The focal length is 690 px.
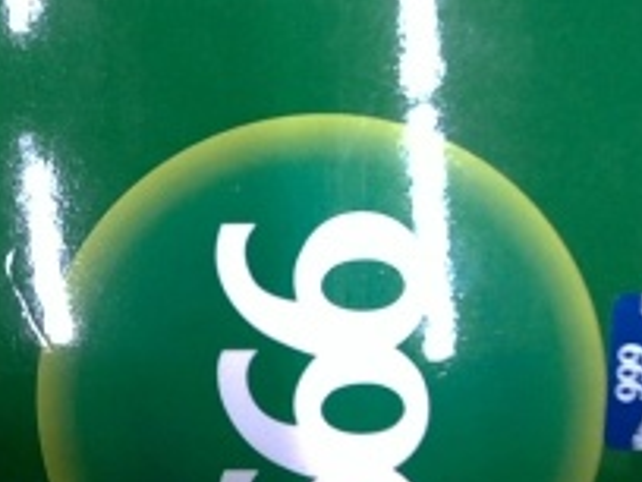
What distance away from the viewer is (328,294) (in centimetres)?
6.8

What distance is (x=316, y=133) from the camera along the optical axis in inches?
2.61

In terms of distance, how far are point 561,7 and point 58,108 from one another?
49 millimetres

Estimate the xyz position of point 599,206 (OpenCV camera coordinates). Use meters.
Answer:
(0.027, -0.003, 0.072)

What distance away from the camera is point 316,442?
69 mm

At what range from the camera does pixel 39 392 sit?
0.066 metres

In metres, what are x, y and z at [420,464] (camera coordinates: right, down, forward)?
(0.010, 0.023, 0.071)

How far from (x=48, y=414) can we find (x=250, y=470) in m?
0.021

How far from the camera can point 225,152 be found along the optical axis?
6.6cm

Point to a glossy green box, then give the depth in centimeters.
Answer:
[319,297], 6.8 centimeters

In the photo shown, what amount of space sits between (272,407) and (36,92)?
0.039 m

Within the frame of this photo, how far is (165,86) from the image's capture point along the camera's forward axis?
2.54 inches

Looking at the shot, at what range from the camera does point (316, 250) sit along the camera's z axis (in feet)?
0.221

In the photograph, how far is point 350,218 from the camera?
6.8 cm
